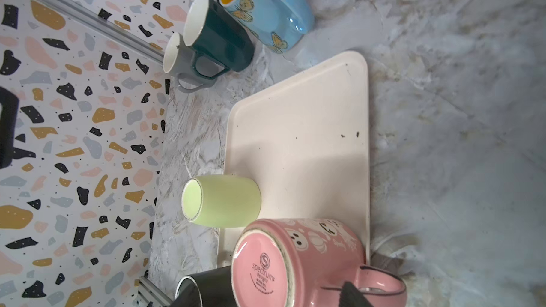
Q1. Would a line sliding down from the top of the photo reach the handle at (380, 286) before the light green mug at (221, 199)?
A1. no

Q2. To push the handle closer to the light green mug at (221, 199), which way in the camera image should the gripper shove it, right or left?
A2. left

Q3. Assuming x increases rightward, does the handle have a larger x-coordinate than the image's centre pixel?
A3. yes

